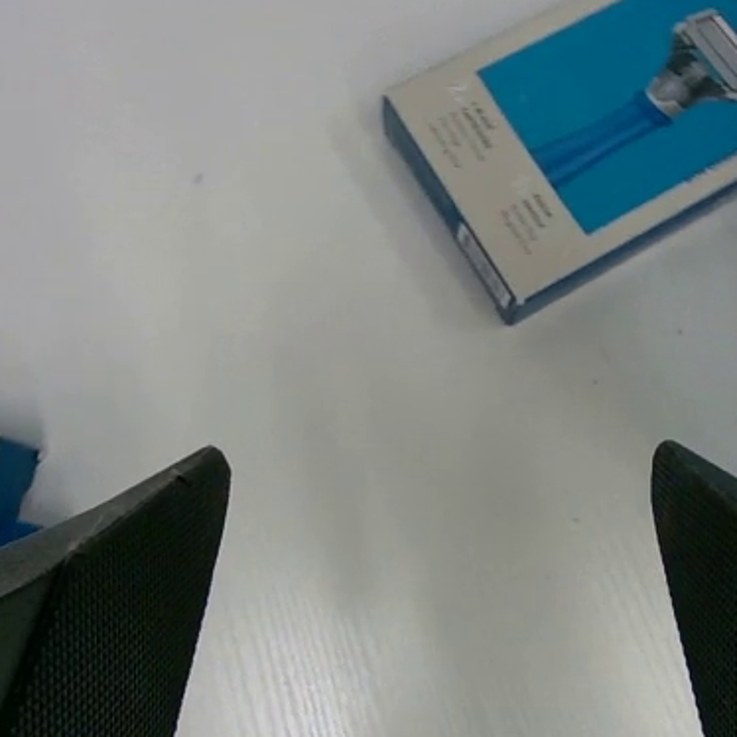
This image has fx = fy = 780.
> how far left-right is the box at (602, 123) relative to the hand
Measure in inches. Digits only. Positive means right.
+2.8
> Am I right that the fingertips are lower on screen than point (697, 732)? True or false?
false
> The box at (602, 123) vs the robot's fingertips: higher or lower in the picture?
higher
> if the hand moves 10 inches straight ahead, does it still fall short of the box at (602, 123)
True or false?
false
